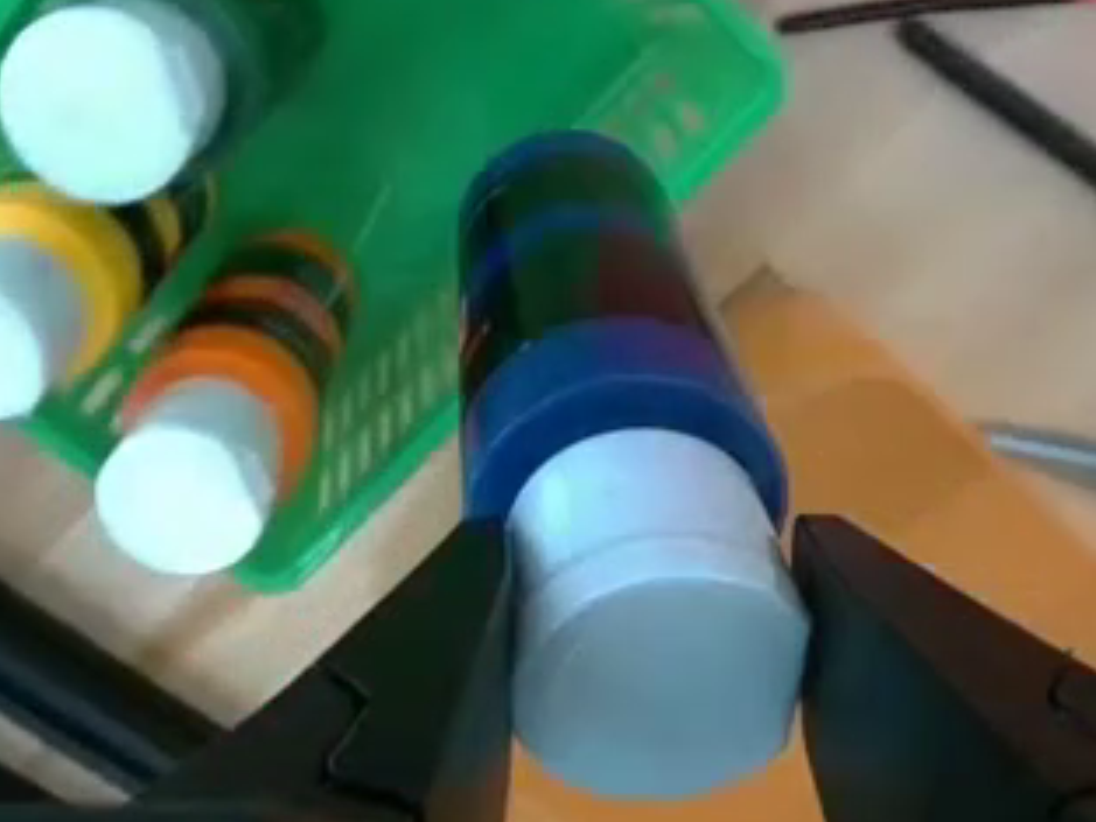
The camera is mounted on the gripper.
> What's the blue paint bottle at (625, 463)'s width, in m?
0.029
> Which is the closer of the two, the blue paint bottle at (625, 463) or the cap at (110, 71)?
blue paint bottle
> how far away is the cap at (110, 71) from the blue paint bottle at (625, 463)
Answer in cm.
9.9
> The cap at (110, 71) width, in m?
0.032
